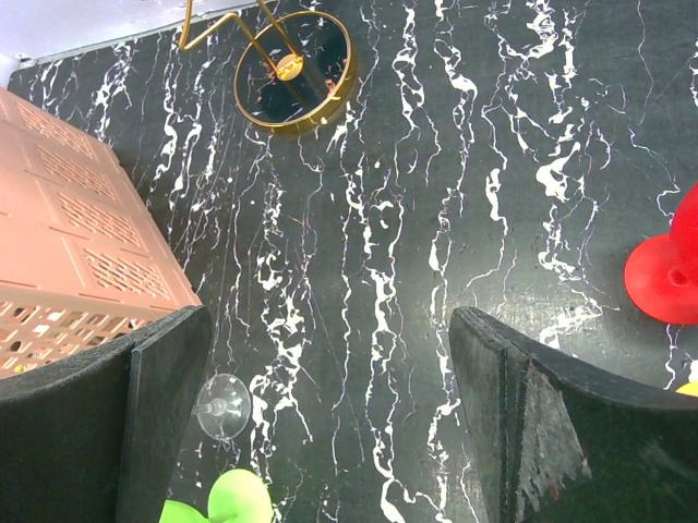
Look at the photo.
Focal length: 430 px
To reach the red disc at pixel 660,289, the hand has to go right.
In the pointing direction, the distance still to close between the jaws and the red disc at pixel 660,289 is 11.5 centimeters.
